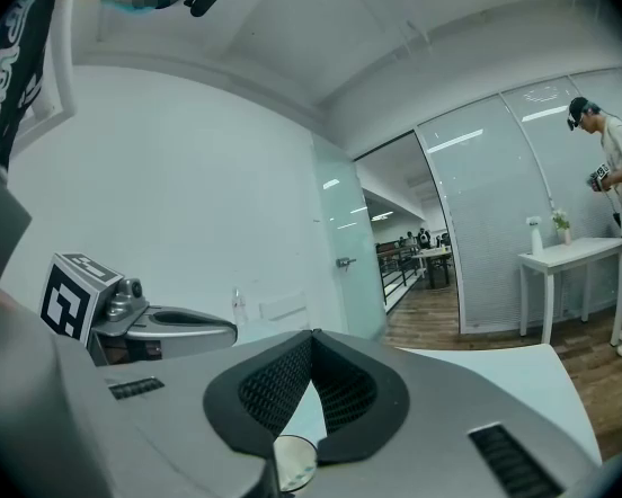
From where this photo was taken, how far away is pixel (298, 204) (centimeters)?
131.6 centimeters

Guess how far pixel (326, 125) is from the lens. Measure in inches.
90.0 inches

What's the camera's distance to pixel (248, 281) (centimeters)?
94.5 centimeters

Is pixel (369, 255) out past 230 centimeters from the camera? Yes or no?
No

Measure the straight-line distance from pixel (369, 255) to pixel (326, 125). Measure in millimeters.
2087 millimeters

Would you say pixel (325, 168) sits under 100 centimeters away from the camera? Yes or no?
No

